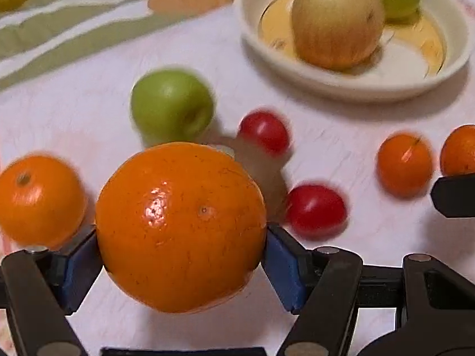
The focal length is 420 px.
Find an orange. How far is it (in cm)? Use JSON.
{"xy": [181, 217], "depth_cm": 12.6}
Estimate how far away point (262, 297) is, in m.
0.21
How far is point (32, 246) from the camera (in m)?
0.23
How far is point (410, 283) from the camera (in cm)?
8.2
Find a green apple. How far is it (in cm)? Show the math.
Pixel: (172, 106)
Endpoints: (130, 108), (214, 102)
Apparent size = sqrt((214 - 130)**2 + (108 - 102)**2) = 84 px
Real size ~ 5.2 cm
Distance from the camera = focal length * real size / apparent size = 420 * 5.2 / 84 = 26.0 cm
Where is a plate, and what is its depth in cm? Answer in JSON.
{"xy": [425, 50], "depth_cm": 30.1}
